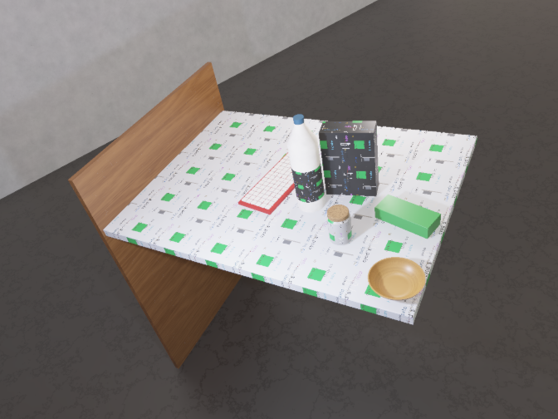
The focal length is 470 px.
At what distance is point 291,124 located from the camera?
6.203 feet

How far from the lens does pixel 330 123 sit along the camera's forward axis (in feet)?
4.611

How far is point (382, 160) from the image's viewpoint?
1.610m

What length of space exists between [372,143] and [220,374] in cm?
128.2

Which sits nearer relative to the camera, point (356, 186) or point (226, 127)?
point (356, 186)

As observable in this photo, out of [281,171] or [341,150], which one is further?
[281,171]

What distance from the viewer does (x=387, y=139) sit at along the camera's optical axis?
5.578ft

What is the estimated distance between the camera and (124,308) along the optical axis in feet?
8.098

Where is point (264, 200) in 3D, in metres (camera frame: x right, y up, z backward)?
(-0.047, 0.028, -1.530)

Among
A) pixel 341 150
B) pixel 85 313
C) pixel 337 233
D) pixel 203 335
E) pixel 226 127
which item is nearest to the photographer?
pixel 337 233

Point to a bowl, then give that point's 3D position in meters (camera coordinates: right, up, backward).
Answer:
(396,278), at (0.300, -0.177, -1.219)

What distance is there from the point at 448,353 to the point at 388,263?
0.976m

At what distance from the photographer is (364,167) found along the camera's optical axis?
1.415 metres

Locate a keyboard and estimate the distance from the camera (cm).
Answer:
(271, 188), 157.1 cm

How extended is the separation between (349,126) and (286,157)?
1.208 feet

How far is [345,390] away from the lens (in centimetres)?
193.5

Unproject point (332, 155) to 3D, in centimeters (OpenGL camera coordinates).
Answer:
(15.9, 16.1, -141.6)

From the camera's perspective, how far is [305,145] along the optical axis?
1.321 m

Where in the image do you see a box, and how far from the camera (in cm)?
[349,157], 140.6 cm

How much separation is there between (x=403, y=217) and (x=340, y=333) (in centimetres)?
97.6
